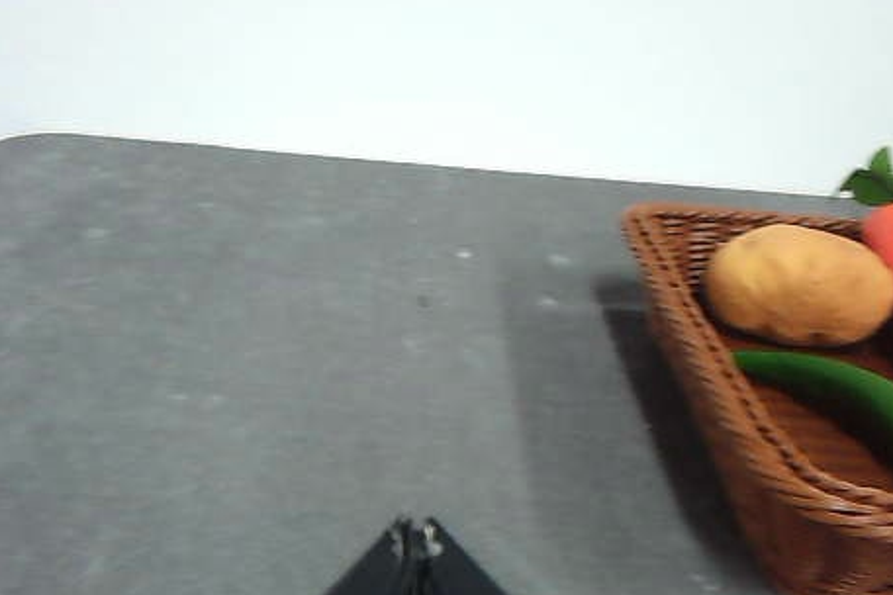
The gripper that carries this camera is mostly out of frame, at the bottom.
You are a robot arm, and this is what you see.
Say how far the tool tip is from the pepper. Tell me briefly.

Straight-line range from the fingertips to the pepper: 12.7 in.

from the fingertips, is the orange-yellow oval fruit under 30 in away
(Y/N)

Y

